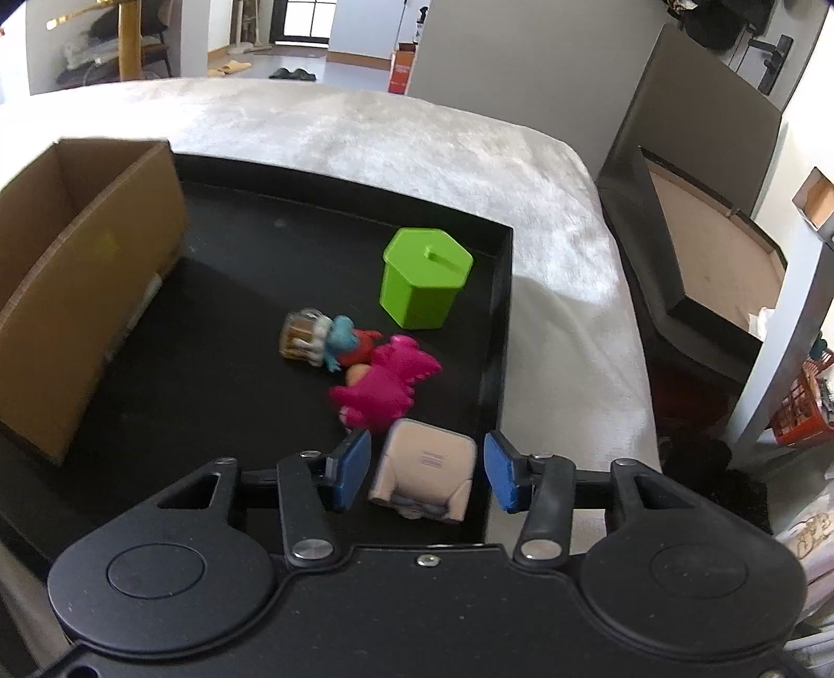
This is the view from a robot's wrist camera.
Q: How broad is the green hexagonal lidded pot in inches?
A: Around 2.0 inches.
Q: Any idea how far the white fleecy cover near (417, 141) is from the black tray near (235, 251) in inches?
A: Around 12.5 inches.
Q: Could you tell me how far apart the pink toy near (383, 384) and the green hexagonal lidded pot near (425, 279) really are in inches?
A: Around 2.7 inches.
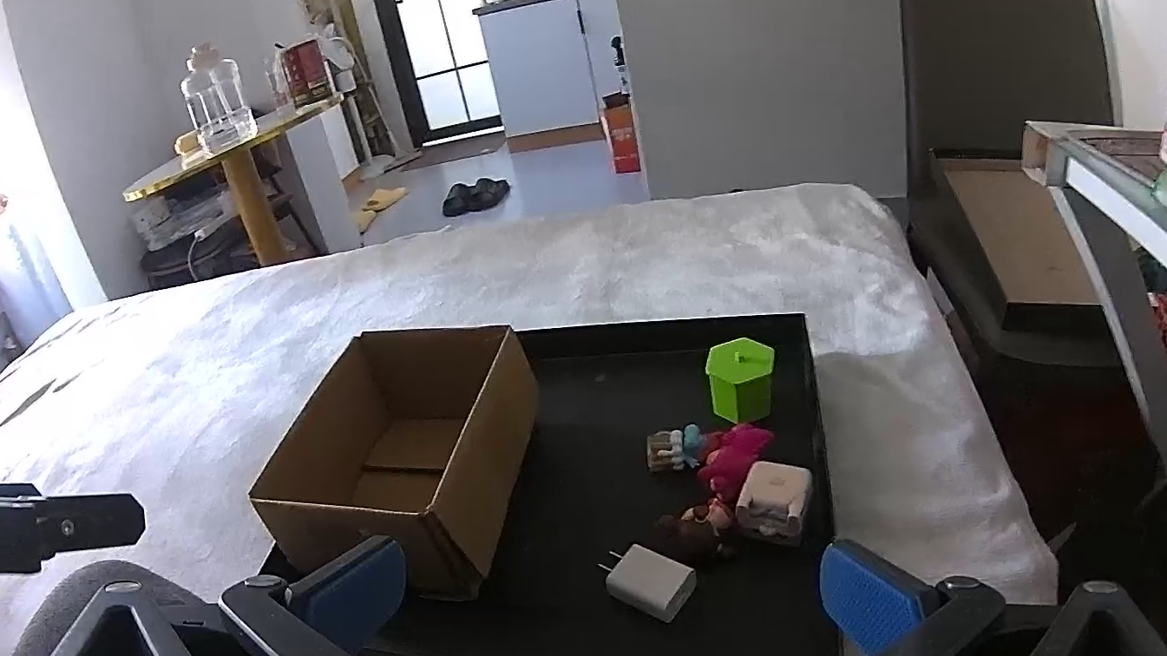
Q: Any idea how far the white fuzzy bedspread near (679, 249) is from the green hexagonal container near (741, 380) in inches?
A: Around 14.3 inches.
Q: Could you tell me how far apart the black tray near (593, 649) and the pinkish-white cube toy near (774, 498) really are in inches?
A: Around 5.9 inches.
